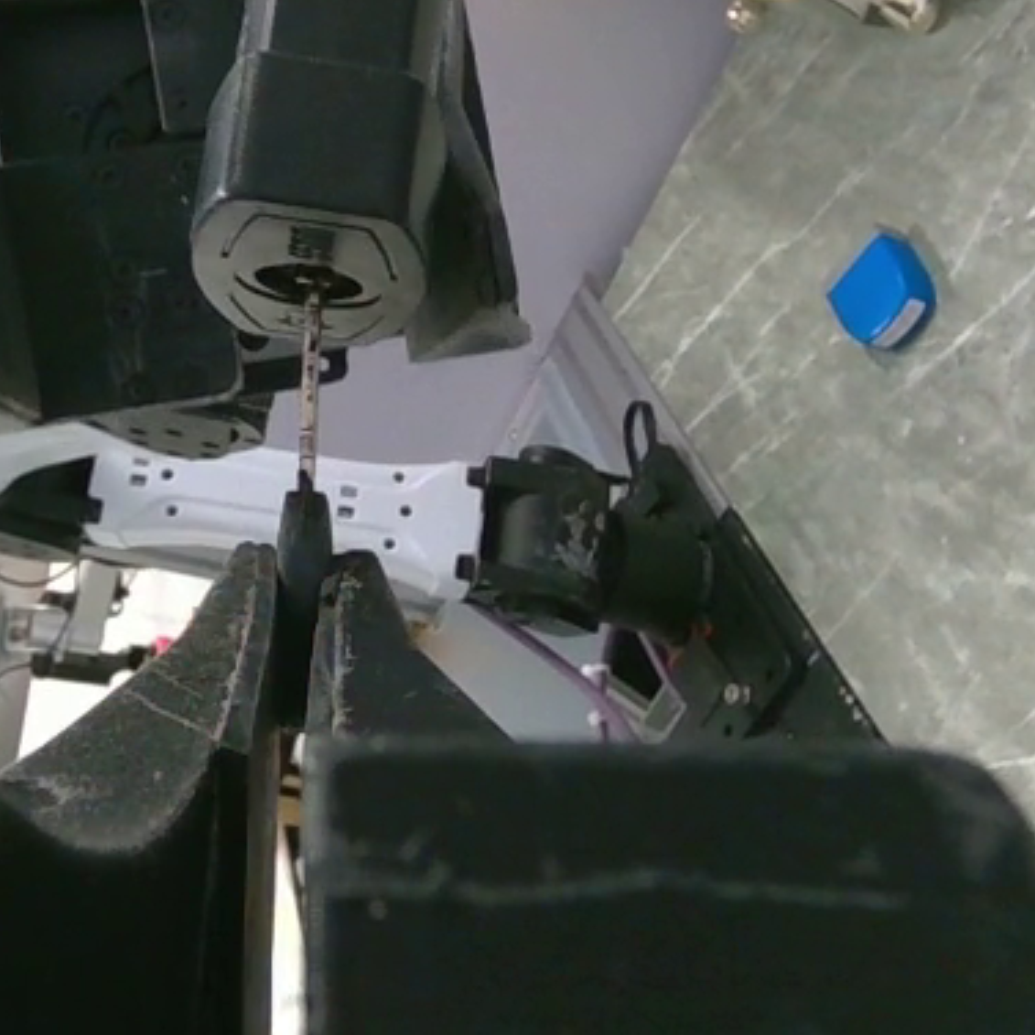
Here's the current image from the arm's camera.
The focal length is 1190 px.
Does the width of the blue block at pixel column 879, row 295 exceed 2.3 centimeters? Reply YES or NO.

YES

